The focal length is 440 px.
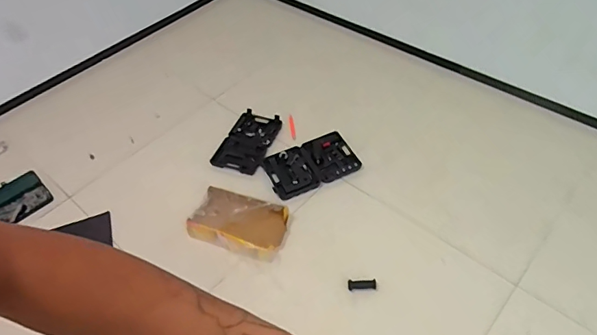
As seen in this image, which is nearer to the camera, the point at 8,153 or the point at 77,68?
the point at 8,153

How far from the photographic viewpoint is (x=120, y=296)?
13.81 inches

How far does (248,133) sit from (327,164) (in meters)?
0.42

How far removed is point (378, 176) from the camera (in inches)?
79.82

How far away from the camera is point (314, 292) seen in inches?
60.94

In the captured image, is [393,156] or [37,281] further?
[393,156]

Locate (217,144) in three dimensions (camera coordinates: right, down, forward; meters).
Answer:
(-0.367, -0.106, 2.024)

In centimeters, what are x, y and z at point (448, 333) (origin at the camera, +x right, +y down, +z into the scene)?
(47.4, 52.5, 138.3)

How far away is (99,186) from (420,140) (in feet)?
4.71

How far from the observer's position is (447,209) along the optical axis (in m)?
1.85

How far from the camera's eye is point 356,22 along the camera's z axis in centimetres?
258.0

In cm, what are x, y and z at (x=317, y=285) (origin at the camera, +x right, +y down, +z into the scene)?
(6.6, 41.6, 155.9)

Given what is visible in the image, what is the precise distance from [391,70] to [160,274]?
2043 millimetres

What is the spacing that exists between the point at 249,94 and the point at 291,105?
0.738 feet

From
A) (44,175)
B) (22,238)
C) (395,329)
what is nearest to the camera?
(22,238)

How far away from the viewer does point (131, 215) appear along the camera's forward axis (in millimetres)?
1783

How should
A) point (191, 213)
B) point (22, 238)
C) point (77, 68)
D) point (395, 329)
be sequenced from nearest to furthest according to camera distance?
1. point (22, 238)
2. point (395, 329)
3. point (191, 213)
4. point (77, 68)

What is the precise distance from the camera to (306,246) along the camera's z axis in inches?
64.95

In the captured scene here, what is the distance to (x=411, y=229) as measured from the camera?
5.128 feet

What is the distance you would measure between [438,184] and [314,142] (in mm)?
573

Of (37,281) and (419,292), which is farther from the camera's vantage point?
(419,292)

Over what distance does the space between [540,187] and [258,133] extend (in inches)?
47.89

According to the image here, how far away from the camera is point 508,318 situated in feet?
4.58
